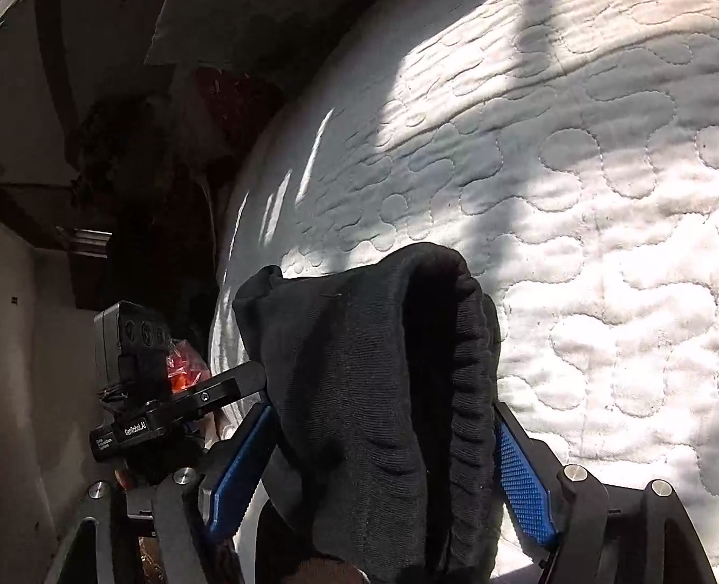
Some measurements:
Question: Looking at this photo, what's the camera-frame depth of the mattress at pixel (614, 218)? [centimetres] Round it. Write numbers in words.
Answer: Eight centimetres.

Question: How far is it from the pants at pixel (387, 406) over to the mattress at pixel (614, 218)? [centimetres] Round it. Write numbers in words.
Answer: Nine centimetres.

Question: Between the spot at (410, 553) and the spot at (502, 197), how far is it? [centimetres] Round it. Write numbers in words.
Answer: Twelve centimetres.

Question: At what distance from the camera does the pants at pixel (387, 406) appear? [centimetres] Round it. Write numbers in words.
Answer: Nine centimetres.

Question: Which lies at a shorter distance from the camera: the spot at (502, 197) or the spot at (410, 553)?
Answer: The spot at (410, 553).

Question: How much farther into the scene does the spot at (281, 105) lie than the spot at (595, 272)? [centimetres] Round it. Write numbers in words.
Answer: Forty-eight centimetres.

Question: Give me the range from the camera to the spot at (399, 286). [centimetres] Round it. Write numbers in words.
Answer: Nine centimetres.

